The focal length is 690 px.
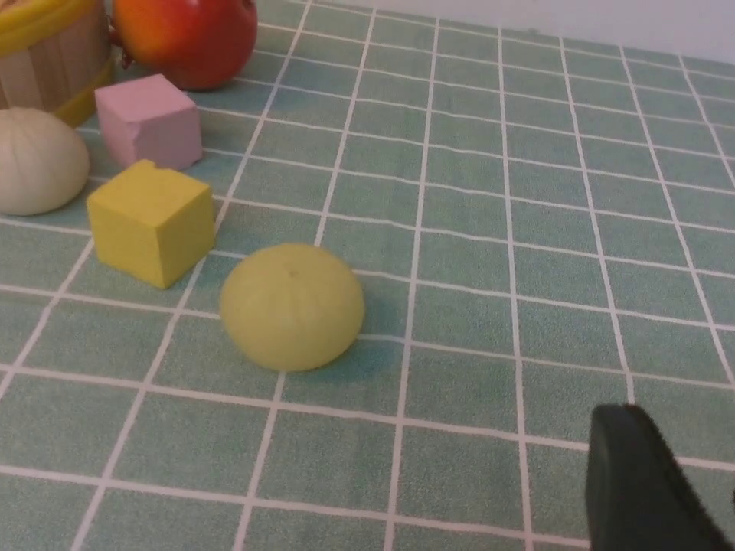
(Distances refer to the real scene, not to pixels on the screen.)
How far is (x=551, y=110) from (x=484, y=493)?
295 millimetres

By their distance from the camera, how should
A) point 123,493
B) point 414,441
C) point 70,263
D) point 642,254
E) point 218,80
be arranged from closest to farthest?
point 123,493, point 414,441, point 70,263, point 642,254, point 218,80

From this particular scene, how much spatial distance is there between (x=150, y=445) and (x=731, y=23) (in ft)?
1.699

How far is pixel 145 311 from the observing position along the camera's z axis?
29.6cm

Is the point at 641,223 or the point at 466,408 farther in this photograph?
the point at 641,223

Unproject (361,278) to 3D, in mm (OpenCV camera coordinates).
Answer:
(-3, 1, 322)

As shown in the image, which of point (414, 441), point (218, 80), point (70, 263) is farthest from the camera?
point (218, 80)

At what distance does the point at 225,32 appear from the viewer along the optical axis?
39.0cm

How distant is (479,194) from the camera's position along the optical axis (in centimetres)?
38.1

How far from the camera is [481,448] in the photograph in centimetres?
25.9

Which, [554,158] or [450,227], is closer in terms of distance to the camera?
[450,227]

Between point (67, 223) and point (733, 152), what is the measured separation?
0.395 metres

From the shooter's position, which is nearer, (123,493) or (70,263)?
(123,493)

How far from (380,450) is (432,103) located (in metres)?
0.264

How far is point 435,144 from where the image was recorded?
16.30 inches

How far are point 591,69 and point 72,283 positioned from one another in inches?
15.30

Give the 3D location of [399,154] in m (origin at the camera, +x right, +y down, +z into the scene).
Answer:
(0.018, -0.070, 0.401)

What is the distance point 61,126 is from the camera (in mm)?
330

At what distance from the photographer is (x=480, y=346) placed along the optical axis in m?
0.297

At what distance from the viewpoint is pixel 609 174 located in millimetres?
408

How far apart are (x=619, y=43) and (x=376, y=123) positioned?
248 millimetres

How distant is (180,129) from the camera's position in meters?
0.353

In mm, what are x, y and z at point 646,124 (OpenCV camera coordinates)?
(187, -102, 457)
